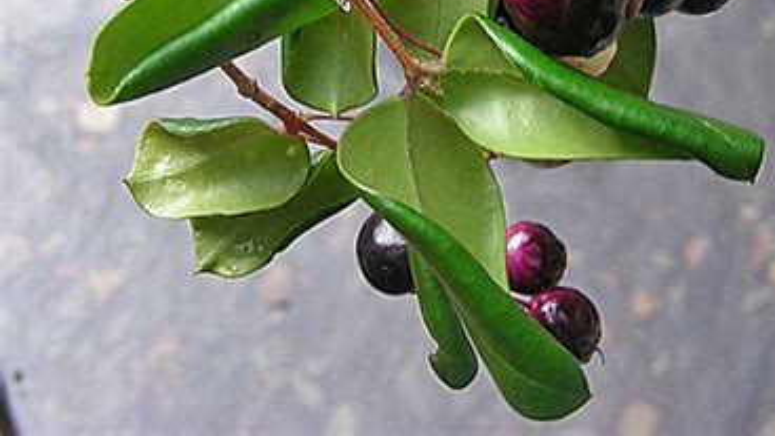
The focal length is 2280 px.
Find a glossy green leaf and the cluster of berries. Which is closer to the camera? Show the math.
Glossy green leaf: at (634, 110), depth ≈ 17.1 cm
Cluster of berries: at (521, 272), depth ≈ 20.1 cm
Depths: 17.1 < 20.1
Closer to the camera: glossy green leaf
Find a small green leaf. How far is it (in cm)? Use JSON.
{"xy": [199, 22], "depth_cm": 18.0}
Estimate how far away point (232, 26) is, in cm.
17.8
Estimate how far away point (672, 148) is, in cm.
17.1
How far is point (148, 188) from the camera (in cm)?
18.9
